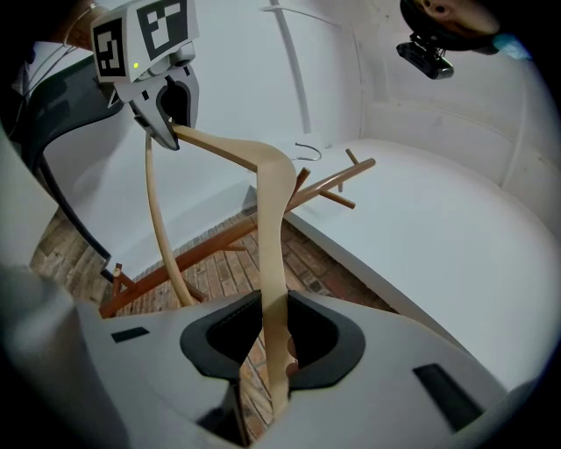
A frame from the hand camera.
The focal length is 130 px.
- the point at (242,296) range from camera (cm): 9
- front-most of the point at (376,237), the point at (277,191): point at (277,191)
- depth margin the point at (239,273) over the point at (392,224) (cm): 17
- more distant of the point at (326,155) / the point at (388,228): point at (326,155)
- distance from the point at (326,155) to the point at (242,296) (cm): 117
